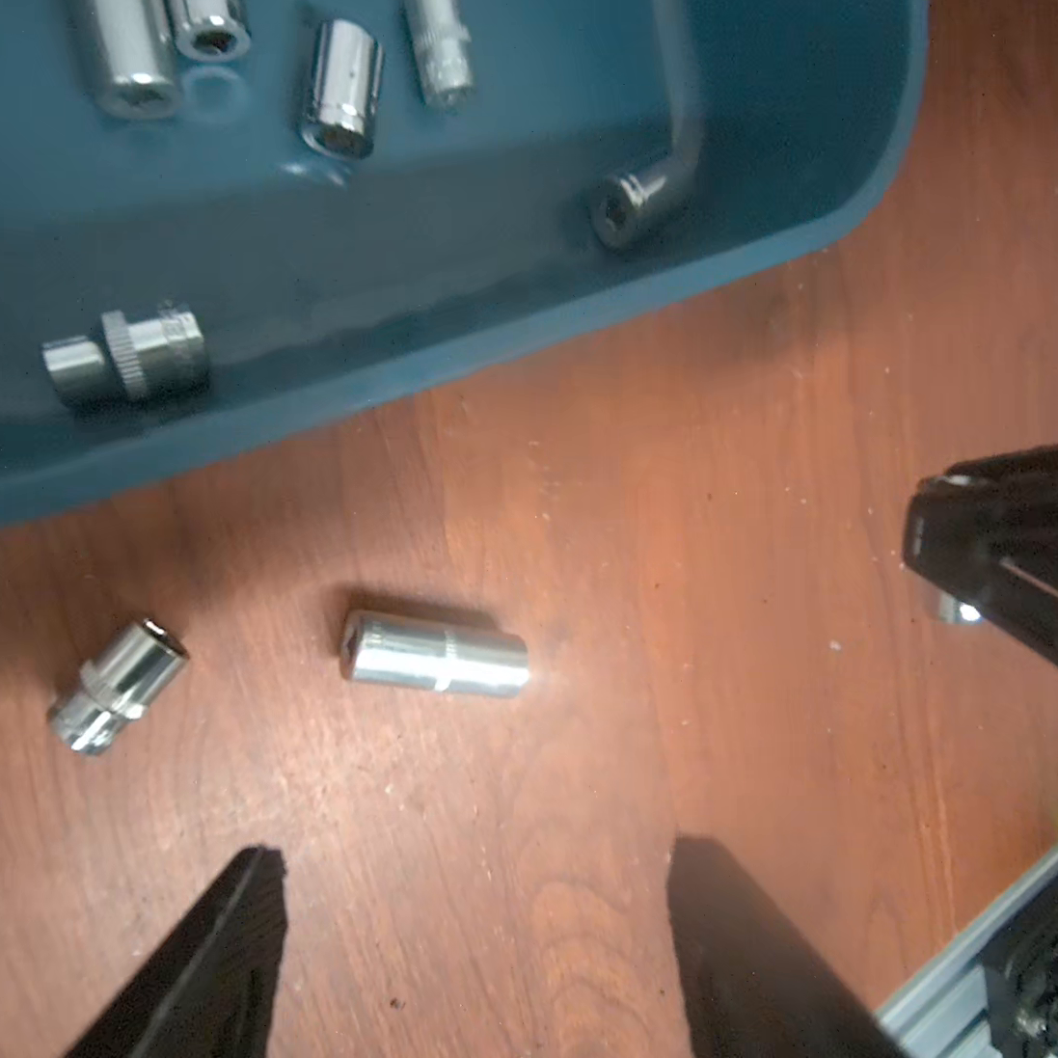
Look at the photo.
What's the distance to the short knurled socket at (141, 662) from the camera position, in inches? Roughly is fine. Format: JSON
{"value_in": 5}
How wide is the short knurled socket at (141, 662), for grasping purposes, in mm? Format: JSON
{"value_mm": 15}
